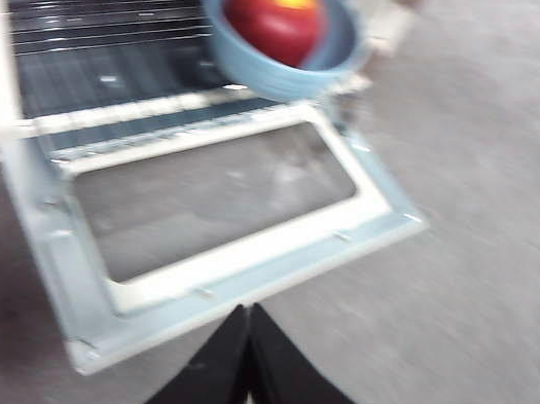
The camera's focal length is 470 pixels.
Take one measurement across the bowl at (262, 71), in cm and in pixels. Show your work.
Real span ≈ 11.8 cm
Edge pixels: (210, 36), (356, 17)
Span in the image = √((356 − 210)² + (36 − 17)²) = 147 px
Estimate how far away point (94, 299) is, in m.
0.281
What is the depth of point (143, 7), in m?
0.443
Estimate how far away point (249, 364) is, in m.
0.109
